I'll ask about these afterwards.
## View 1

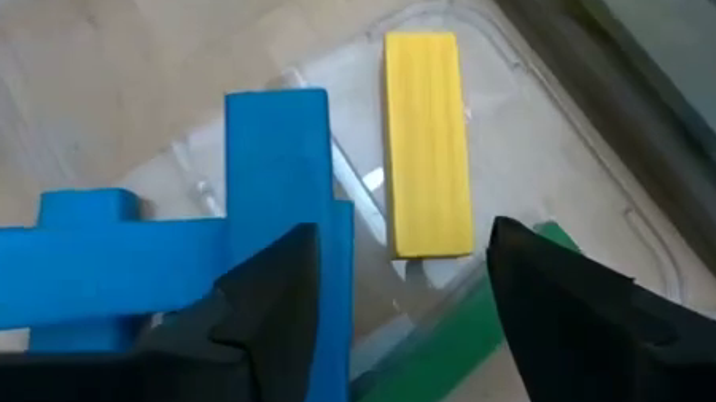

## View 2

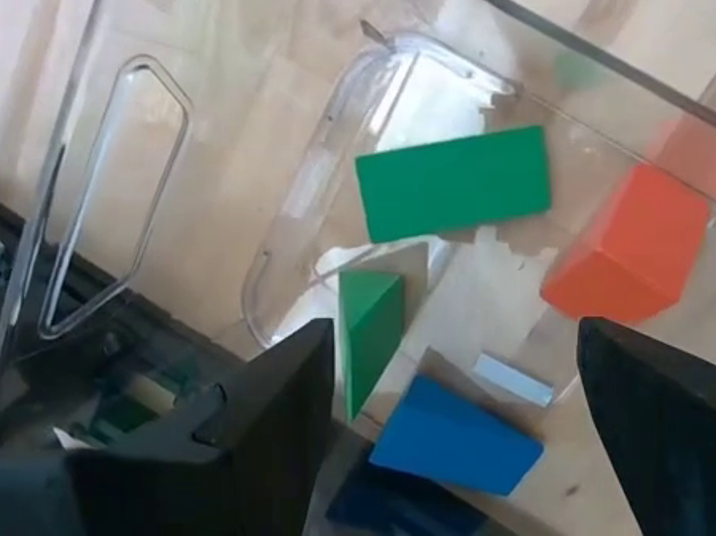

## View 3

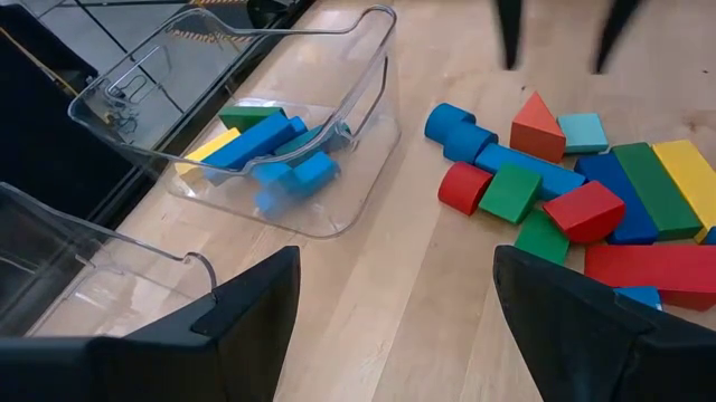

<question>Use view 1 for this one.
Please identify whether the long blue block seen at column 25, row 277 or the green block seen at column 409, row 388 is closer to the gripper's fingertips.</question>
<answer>The green block.</answer>
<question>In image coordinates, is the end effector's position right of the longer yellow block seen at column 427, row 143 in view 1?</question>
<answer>Nope.</answer>
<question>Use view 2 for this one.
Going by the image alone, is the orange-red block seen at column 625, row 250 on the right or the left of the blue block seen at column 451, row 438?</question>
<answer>Right.</answer>
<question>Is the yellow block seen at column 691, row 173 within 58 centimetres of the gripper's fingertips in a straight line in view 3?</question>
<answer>Yep.</answer>
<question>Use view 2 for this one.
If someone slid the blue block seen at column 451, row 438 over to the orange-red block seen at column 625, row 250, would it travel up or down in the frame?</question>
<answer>Up.</answer>
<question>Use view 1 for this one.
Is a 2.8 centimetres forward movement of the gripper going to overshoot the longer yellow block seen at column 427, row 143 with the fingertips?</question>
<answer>Nope.</answer>
